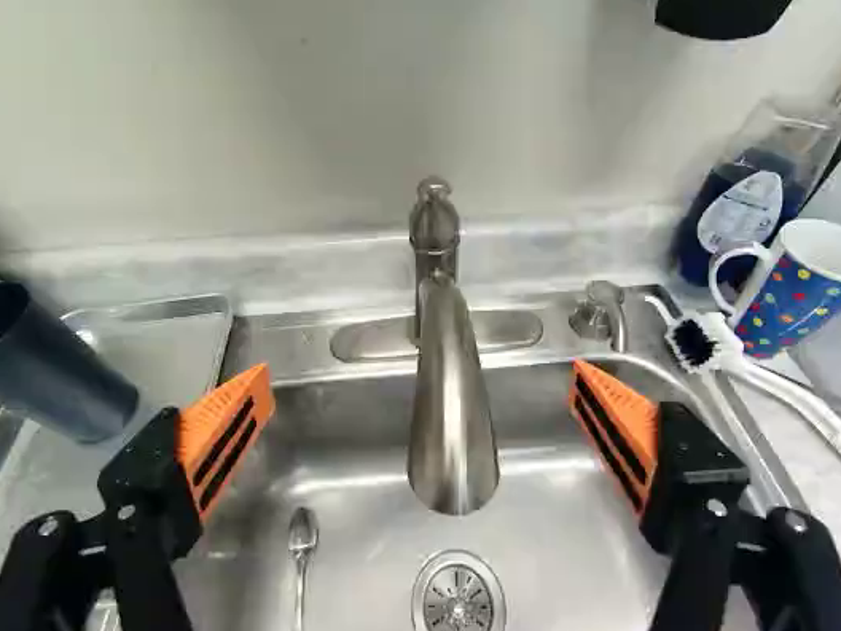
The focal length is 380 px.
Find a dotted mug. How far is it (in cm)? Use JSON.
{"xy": [801, 290], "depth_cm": 35.1}
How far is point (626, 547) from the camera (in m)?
0.489
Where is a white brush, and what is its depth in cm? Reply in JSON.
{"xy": [808, 413], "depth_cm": 37.5}
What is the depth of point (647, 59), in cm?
35.5
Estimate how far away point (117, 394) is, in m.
0.393
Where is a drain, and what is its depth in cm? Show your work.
Position in the image: (461, 604)
Endpoints: (411, 599), (504, 599)
Size in pixels = 504 - 411 = 93 px
Physical size: about 11.5 cm
Distance from the camera = focal length * physical size / size in pixels = 380 * 11.5 / 93 = 47.0 cm
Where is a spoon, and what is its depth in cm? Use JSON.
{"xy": [301, 536], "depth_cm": 50.1}
